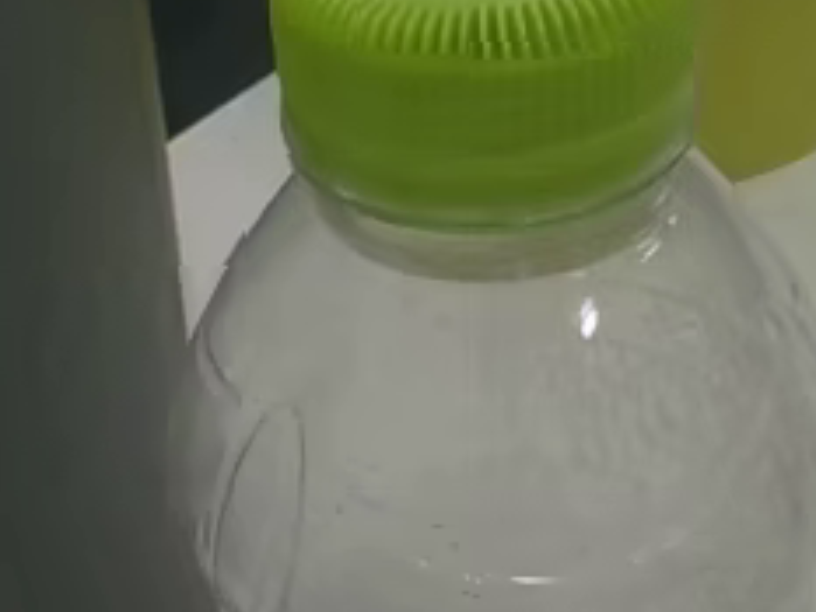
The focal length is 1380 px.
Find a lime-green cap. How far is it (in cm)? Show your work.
Position in the image: (464, 26)
Edge pixels: (274, 31), (698, 31)
Size in the image = 698 - 274 = 424 px
Physical size ≈ 3.0 cm
Depth = focal length * physical size / size in the image = 1380 * 3.0 / 424 = 9.8 cm
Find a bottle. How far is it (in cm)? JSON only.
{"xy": [516, 501], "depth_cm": 11.1}
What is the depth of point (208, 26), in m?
1.88
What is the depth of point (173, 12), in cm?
190.2
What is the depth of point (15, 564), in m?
0.21
